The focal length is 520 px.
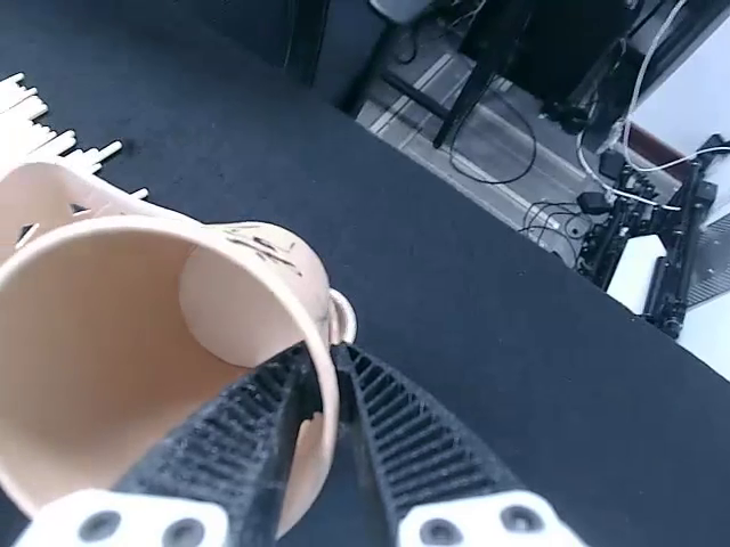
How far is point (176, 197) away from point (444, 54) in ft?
4.971

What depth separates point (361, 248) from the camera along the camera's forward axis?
404 millimetres

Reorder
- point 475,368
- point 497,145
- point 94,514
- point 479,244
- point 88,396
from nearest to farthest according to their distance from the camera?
point 94,514 < point 88,396 < point 475,368 < point 479,244 < point 497,145

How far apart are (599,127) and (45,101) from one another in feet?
5.506

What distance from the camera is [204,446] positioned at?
93 millimetres

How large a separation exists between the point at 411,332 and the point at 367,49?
58.3 cm

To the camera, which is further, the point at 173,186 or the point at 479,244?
the point at 479,244

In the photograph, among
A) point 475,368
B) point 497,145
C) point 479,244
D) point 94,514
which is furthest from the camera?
point 497,145

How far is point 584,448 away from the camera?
0.376 meters

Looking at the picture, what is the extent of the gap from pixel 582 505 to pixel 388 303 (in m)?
0.192

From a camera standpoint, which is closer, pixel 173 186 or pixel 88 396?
pixel 88 396

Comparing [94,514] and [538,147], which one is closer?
[94,514]

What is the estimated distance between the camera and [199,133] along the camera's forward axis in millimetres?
414

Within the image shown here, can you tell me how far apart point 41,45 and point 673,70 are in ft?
5.273

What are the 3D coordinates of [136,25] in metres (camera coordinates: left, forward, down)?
(0.189, 0.445, -0.207)

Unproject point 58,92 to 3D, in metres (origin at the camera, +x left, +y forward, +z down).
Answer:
(0.229, 0.399, -0.134)

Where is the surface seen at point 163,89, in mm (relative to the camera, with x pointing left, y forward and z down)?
(158, 424, -145)

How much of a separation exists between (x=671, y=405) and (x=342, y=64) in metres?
0.644

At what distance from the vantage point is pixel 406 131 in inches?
59.26

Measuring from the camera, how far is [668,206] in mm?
1375

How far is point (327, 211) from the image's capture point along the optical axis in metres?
0.412

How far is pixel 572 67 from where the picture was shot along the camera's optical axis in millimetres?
1556

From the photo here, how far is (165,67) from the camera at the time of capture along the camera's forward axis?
43.4 cm
